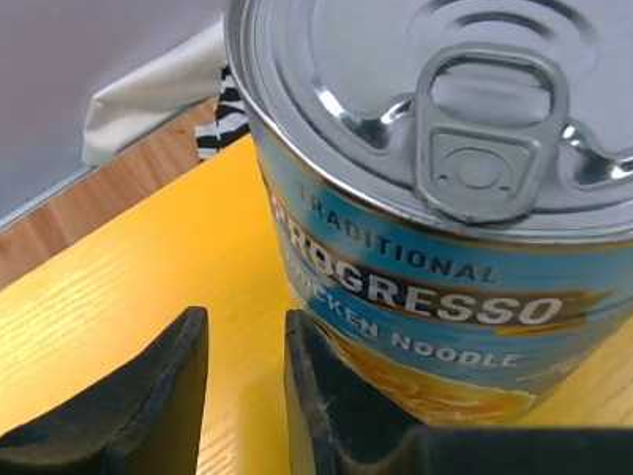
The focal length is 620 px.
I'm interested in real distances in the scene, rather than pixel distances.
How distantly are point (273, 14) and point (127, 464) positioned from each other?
0.067 m

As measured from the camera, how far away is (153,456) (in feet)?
0.301

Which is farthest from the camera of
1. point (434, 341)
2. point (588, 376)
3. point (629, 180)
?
point (588, 376)

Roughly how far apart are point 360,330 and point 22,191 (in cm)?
67.3

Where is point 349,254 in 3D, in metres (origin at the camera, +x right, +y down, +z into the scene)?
(0.005, 0.003, 0.092)

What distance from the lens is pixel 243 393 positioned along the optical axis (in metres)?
0.178

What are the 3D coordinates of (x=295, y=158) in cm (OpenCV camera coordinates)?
(-0.3, -1.0, 8.2)

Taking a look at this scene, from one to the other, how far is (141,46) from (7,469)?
67.2 cm

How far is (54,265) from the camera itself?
0.658 feet

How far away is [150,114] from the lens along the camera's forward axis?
69.1 cm

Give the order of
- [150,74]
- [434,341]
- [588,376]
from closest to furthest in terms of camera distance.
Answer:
[434,341] < [588,376] < [150,74]

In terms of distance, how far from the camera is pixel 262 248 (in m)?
0.199

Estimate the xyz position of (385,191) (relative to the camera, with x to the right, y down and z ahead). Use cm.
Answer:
(0.9, -0.6, 7.9)

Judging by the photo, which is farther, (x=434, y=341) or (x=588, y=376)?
(x=588, y=376)

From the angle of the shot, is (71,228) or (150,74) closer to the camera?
(71,228)

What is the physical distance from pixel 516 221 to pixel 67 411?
0.066 meters

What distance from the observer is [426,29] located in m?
0.089

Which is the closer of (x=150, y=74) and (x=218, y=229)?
(x=218, y=229)

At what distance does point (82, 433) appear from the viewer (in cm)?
7.5

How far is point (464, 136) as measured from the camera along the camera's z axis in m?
0.079

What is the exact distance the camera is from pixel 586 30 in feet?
0.283

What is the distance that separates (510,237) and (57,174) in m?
0.713
